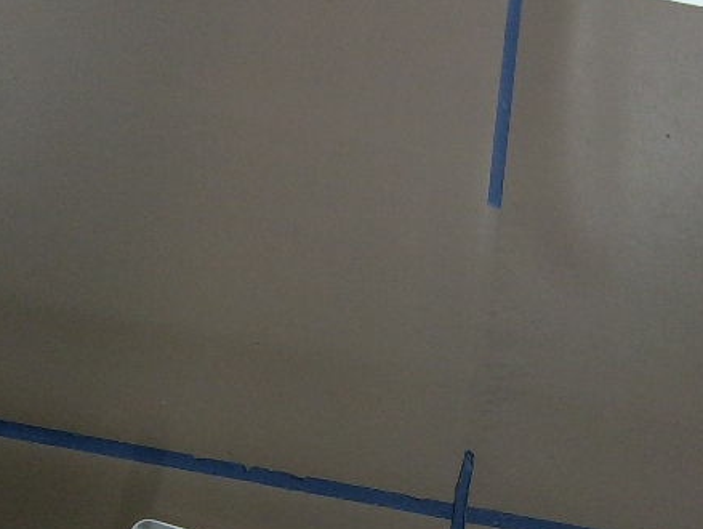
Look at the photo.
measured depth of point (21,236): 476 millimetres
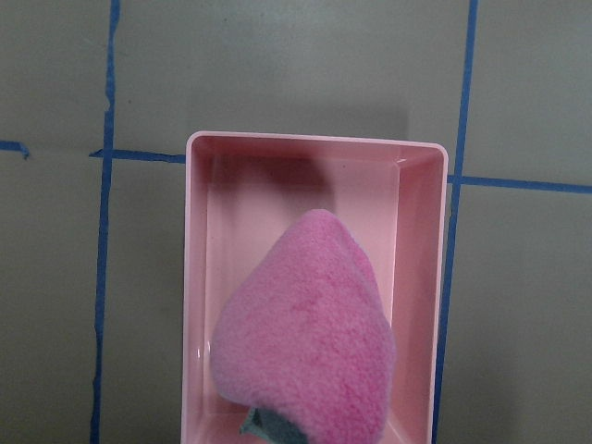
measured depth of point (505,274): 539 millimetres
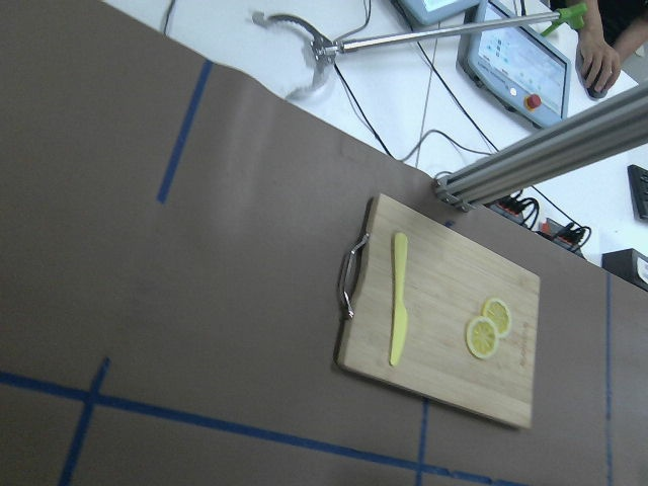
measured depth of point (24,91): 474 millimetres
